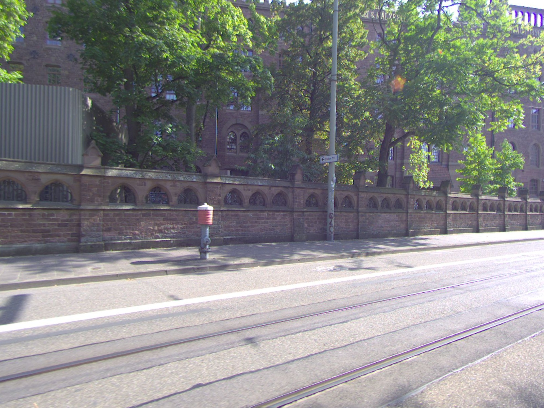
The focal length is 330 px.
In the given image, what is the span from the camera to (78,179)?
8.57 meters

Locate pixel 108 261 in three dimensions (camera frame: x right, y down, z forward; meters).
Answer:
(-3.76, 1.26, 7.63)

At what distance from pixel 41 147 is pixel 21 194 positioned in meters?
1.43

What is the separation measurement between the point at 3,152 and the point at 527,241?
21.2 m

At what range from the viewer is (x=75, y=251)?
8.42 meters

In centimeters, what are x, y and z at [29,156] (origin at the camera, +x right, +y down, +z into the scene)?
(-705, -133, 964)

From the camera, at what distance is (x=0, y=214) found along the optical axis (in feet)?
25.5

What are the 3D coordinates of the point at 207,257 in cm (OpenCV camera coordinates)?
(-166, 132, 858)

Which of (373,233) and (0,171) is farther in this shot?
(373,233)

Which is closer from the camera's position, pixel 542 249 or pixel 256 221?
pixel 256 221

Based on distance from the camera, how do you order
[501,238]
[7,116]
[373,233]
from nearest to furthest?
[7,116] → [373,233] → [501,238]

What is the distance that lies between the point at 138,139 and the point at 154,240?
3.81 m

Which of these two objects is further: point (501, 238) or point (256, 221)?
point (501, 238)

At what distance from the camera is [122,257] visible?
8098 mm

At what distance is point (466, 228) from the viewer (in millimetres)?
20076

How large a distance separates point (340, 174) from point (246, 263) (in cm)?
1570

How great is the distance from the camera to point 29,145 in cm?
966

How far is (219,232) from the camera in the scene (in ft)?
36.1

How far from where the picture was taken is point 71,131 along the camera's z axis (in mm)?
9923

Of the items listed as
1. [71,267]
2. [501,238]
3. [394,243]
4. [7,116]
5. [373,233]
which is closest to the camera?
[71,267]

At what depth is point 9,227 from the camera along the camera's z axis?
7840 millimetres

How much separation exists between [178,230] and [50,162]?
374 cm

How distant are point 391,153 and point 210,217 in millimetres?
28814
